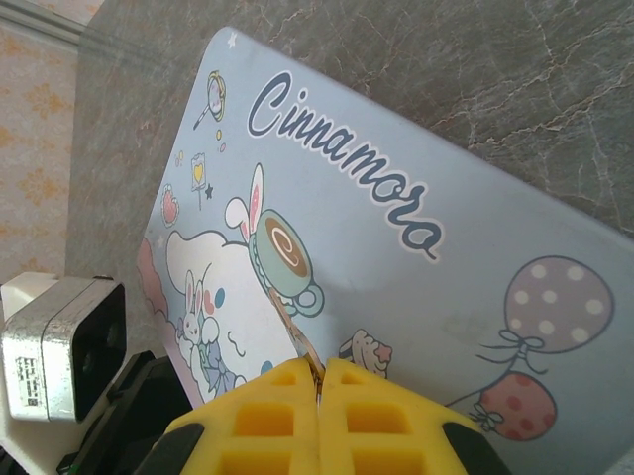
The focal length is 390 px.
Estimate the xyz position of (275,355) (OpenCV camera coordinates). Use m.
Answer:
(-0.014, 0.038, 0.120)

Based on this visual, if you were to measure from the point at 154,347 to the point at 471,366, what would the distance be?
326 mm

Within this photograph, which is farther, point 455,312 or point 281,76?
point 281,76

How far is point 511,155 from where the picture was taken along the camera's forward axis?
0.144 m

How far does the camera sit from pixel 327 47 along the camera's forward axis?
216 mm

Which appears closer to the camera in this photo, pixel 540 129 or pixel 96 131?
pixel 540 129

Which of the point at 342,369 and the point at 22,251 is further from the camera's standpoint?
the point at 22,251

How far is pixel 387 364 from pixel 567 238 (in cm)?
5.1

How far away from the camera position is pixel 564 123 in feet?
0.433

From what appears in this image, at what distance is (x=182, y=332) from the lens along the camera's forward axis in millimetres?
154

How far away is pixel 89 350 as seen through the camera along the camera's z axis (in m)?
0.143

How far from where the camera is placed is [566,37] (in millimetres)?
133

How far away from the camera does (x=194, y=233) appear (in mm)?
152

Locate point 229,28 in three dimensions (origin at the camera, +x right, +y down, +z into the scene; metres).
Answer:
(-0.035, -0.078, 0.146)

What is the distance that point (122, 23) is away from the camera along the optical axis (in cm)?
46.9

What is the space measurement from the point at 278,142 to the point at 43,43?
0.720 meters

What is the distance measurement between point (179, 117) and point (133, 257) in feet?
0.509

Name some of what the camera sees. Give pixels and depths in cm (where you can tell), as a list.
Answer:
- pale blue tin (416, 287): 9.6 cm
- key (312, 357)
